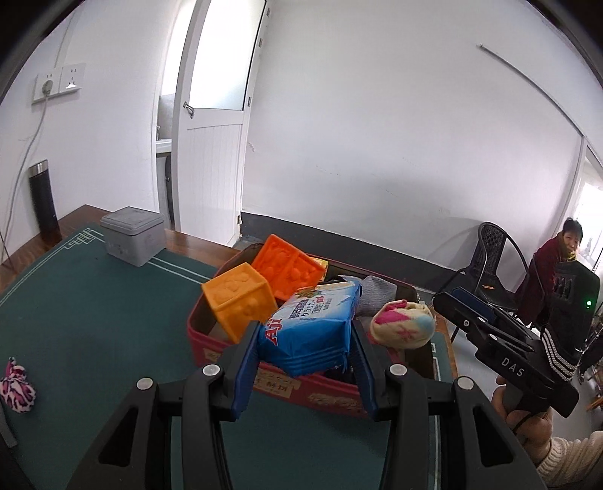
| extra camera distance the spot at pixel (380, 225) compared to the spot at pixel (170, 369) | 1364 millimetres |
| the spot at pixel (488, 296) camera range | 1141 millimetres |
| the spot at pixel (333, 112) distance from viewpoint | 1216 millimetres |
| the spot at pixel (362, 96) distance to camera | 1116 millimetres |
